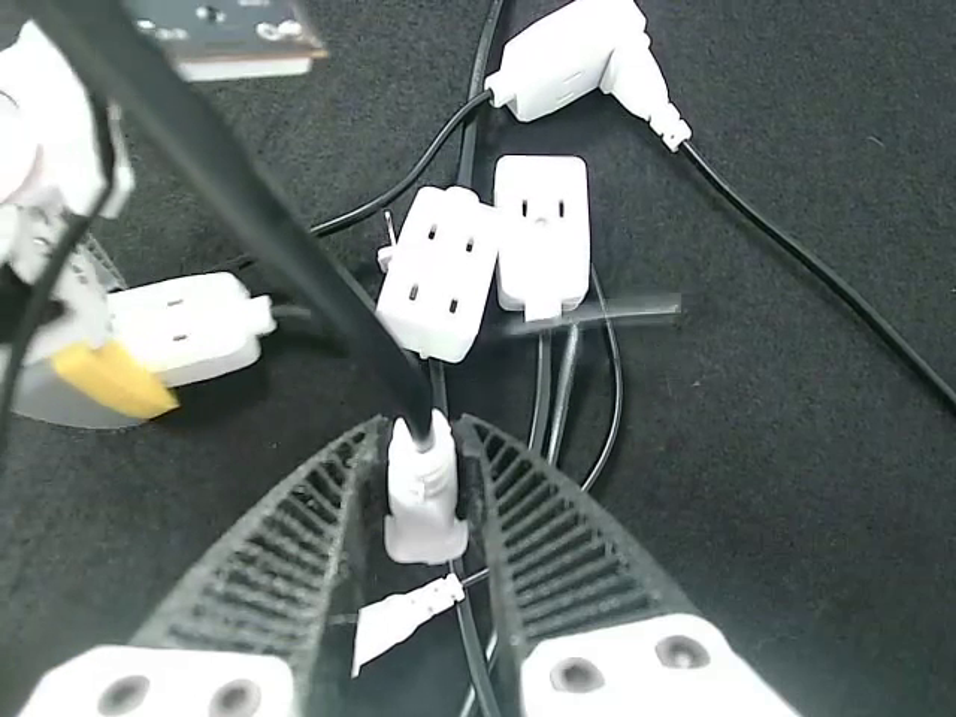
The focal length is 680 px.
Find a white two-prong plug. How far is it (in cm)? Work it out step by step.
Location: (421, 499)
Opposite edges: (387, 486), (457, 486)
Span in the image = 457 - 387 = 70 px
Actual span: about 1.3 cm
Distance = focal length * actual span / span in the image = 680 * 1.3 / 70 = 12.6 cm
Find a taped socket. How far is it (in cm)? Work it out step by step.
Location: (539, 232)
Opposite edges: (540, 156), (544, 319)
Span in the image = sqrt((544 - 540)^2 + (319 - 156)^2) = 163 px
Actual span: about 5.4 cm
Distance = focal length * actual span / span in the image = 680 * 5.4 / 163 = 22.5 cm
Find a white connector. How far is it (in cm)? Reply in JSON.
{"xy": [574, 57], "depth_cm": 23.0}
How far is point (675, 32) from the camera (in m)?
0.261
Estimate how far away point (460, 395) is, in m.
0.219
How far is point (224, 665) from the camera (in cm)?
7.4
